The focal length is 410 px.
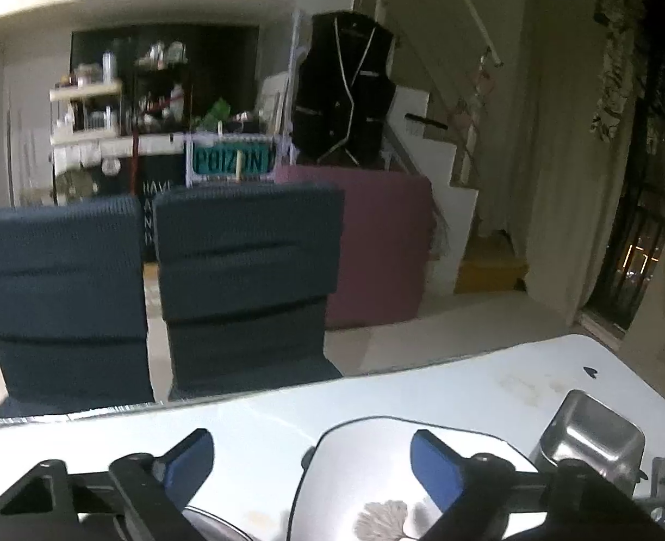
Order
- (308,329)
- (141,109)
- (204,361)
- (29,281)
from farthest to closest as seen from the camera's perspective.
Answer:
(141,109) > (308,329) > (204,361) > (29,281)

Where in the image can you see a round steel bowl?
(216,527)

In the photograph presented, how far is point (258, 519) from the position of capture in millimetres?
247

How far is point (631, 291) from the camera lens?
208.4 cm

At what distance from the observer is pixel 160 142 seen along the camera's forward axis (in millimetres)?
1537

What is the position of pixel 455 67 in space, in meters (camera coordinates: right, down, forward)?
(0.634, -1.074, 1.869)

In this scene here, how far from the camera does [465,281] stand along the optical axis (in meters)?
2.56

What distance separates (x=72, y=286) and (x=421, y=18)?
1.88 meters

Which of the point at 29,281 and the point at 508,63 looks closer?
the point at 29,281

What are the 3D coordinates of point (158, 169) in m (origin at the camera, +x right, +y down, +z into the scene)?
(-0.712, -0.445, 1.566)

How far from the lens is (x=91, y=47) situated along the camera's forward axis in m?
1.47

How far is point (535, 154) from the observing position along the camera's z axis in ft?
8.44

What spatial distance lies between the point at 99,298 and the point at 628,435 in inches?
30.47

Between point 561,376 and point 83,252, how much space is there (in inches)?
29.03

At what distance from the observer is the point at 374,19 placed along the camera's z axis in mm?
1551

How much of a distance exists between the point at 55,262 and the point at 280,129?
4.214 feet

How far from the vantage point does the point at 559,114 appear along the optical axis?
7.627 ft

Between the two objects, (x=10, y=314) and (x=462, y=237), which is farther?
(x=462, y=237)
